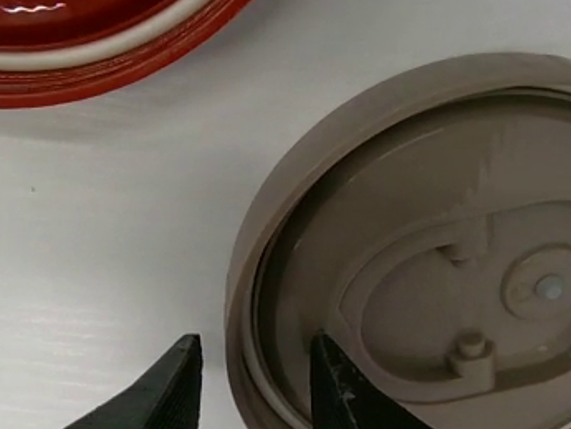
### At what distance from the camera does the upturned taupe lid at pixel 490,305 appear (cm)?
approx. 16 centimetres

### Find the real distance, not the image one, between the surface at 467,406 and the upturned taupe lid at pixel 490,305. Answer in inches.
approx. 1 inch

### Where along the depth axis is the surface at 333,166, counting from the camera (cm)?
approx. 13 centimetres

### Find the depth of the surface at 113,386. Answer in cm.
approx. 16 centimetres

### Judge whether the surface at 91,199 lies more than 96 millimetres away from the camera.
yes

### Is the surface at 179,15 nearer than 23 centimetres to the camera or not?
yes

